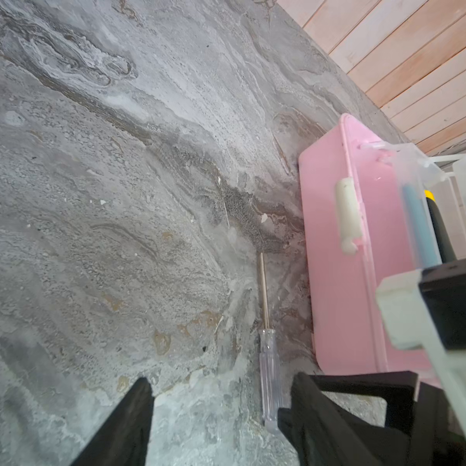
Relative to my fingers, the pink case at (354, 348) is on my right.
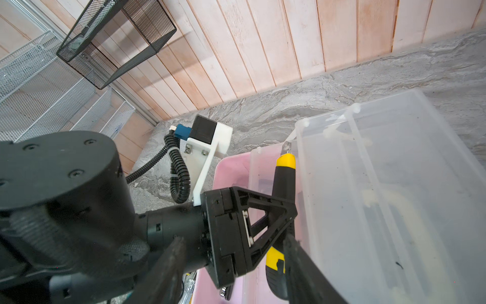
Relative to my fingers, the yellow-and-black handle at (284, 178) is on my right.
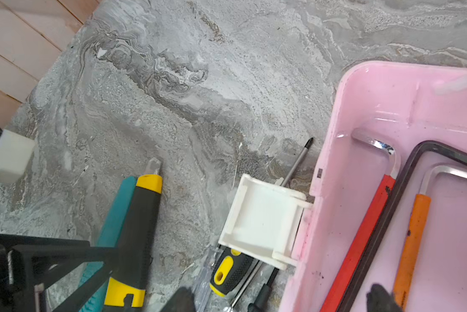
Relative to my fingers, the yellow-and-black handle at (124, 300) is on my left.
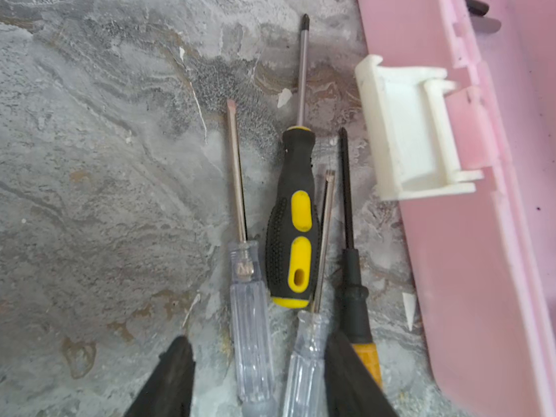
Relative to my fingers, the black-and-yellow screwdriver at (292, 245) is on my right.
